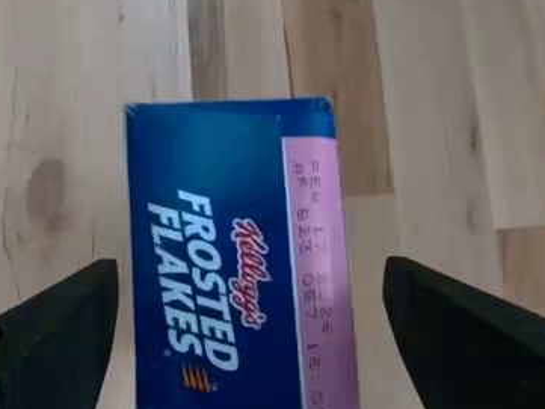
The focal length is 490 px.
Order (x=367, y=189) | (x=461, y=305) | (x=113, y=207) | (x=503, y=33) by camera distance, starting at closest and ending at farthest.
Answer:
1. (x=461, y=305)
2. (x=113, y=207)
3. (x=367, y=189)
4. (x=503, y=33)

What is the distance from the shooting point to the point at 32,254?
0.198m

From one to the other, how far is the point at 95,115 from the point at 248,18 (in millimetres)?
84

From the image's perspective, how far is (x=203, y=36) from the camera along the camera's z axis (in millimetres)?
223

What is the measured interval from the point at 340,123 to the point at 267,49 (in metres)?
0.048

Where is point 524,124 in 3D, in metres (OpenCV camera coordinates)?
(0.117, -0.038, 0.244)

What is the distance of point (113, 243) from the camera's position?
205 millimetres

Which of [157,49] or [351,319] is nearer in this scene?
[351,319]

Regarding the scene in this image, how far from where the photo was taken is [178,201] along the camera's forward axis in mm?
88

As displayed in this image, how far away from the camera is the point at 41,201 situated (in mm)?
201

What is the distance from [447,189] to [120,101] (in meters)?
0.154

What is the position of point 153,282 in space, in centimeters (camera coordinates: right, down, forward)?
(-2.2, 1.4, 8.6)

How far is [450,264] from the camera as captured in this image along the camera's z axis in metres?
0.229

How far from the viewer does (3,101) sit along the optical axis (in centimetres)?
20.4

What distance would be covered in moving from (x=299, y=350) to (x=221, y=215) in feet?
0.091

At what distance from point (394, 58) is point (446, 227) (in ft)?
0.268

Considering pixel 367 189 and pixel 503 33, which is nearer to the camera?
pixel 367 189

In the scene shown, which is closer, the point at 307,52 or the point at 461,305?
the point at 461,305

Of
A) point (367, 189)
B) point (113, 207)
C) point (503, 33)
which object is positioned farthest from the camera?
point (503, 33)

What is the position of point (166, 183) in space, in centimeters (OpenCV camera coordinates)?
(-2.0, -0.4, 8.8)

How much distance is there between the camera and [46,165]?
20.4 centimetres

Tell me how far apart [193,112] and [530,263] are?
0.199 meters

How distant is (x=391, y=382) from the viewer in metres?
0.218
